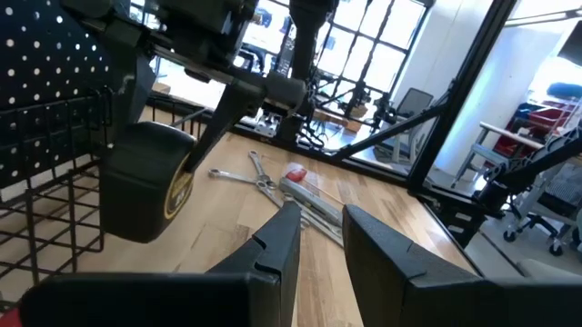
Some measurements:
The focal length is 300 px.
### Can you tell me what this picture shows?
A gripper's dark fingers reach over a wooden workbench with some metal hand tools on it, beside a black wire basket and a pegboard, in a bright room with large windows and office chairs.

### What's the range from the camera to the tape measure at (145,182)? (in centimetres) A rough figure will do.
21 cm

### Which sits closer to the camera, the surface at (268,94) or the surface at (455,59), in this frame?
the surface at (268,94)

### distance the tape measure at (145,182) and the surface at (268,94)
(in centimetres) A rough figure will do.
11 cm

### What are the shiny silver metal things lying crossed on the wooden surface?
Wrenches

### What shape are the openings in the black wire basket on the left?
The openings in the wire basket are roughly rectangular.

